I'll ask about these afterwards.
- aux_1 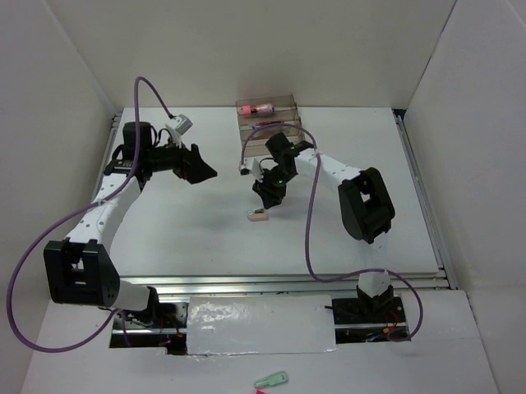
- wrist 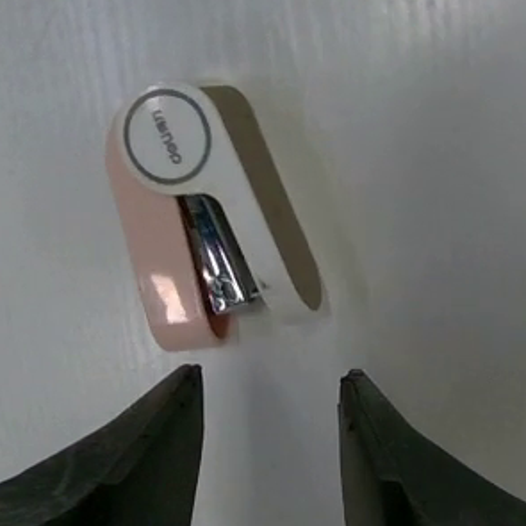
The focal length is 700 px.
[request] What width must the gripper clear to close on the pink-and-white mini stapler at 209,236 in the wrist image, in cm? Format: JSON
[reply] {"estimate_cm": 4.0}
